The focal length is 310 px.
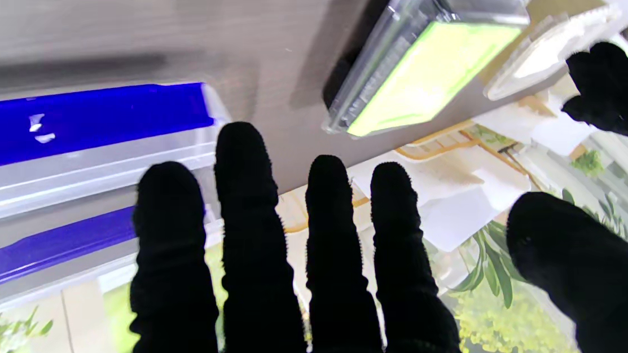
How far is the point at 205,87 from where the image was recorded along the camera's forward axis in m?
0.190

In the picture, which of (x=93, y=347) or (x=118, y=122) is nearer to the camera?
(x=118, y=122)

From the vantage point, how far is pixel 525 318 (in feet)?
1.339

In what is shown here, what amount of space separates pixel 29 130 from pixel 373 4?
0.223m

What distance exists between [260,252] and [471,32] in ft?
0.737

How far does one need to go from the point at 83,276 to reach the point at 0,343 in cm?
24.8

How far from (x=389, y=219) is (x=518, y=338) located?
416 millimetres

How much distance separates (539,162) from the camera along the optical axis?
1.957ft

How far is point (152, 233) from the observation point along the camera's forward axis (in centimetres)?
7.7

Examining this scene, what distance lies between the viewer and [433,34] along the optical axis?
0.201 metres

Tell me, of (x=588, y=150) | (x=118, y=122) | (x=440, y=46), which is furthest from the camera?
(x=588, y=150)

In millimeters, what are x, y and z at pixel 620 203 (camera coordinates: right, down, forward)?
(601, 54, 580)

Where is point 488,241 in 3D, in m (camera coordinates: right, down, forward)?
(0.272, 0.101, 0.471)

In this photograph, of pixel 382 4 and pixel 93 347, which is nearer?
pixel 382 4

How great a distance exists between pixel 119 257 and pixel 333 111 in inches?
8.36

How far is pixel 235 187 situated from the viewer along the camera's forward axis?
0.085m

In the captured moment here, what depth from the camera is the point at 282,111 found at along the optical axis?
0.965ft

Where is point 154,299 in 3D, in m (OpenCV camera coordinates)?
(-0.039, 0.030, 0.076)

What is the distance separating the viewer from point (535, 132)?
0.651 metres

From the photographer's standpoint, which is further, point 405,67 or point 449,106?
point 449,106

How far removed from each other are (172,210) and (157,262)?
0.044 ft

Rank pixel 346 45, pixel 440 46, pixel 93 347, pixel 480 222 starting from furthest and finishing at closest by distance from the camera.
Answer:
pixel 480 222 → pixel 93 347 → pixel 346 45 → pixel 440 46

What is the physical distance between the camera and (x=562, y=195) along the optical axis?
1.822 ft
